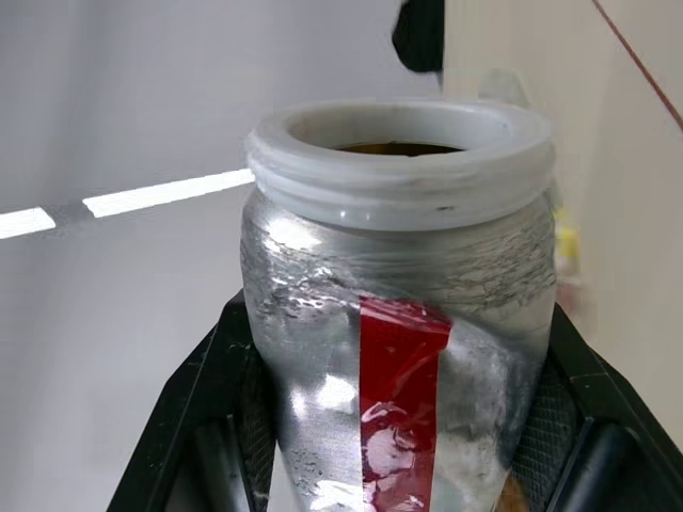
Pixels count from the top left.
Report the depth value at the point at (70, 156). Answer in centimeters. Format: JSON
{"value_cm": 80.6}
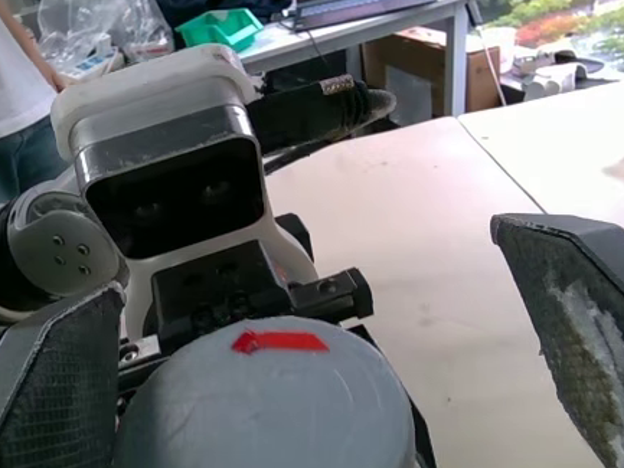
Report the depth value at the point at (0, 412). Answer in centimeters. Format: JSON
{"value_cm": 6.0}
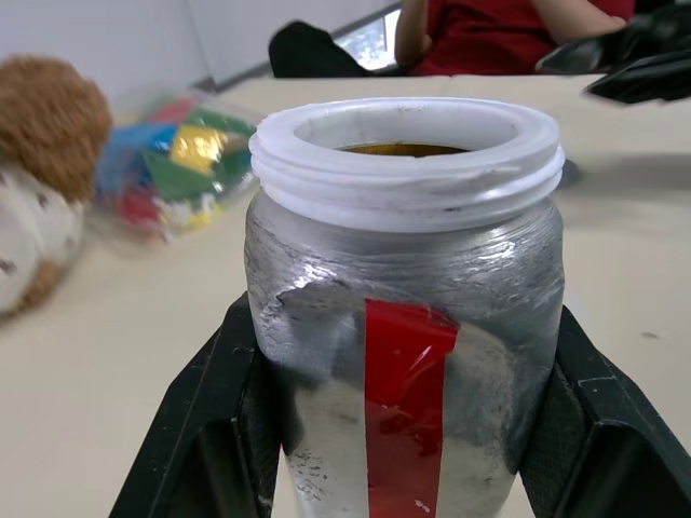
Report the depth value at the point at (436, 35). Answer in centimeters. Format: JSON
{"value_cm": 93.7}
